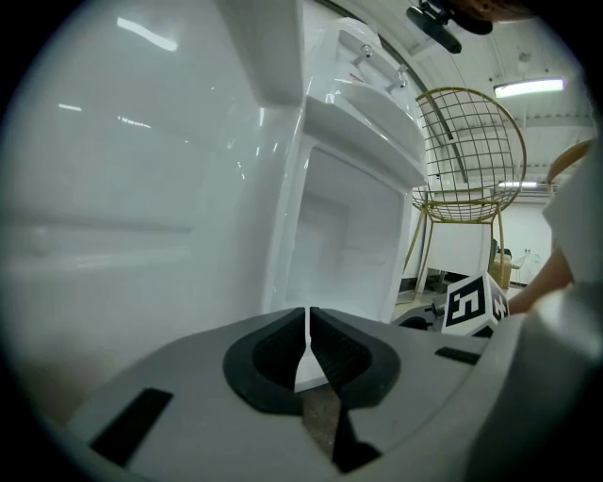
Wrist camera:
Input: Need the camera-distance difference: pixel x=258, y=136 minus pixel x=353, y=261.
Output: -26.1 cm
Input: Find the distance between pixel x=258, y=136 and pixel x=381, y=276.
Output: 33.0 cm
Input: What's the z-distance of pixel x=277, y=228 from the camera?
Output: 12.3 cm
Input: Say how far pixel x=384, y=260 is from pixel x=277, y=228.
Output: 26.7 cm
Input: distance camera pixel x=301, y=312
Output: 9.8 cm
